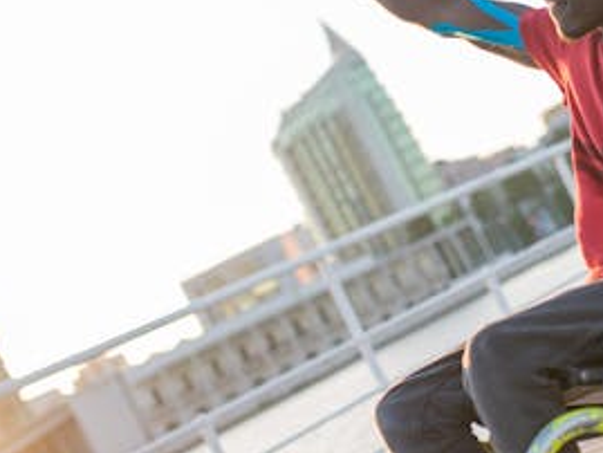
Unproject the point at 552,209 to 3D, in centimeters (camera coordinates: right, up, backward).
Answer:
(1225, 84, -5758)

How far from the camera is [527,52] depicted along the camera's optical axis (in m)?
1.57

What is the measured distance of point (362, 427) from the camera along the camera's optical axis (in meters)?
25.6

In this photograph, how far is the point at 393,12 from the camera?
1.76 m

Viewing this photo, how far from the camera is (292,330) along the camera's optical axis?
3026 inches

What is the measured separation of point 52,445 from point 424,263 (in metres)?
26.0

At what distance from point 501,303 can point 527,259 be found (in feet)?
1.74

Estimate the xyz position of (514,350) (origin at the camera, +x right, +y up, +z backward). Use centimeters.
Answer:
(21, -12, -118)

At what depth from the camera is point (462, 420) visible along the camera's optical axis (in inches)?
52.2

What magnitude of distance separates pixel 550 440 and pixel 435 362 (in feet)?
0.95

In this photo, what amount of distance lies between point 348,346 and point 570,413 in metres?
2.83

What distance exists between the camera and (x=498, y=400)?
1.16 meters

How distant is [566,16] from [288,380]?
271 centimetres

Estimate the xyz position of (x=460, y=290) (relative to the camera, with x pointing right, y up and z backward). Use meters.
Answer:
(0.59, -0.24, -4.42)

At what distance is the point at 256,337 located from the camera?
76.7m

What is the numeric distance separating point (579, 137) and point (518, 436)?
402 millimetres

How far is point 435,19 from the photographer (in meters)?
1.70

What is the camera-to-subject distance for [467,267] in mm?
71329
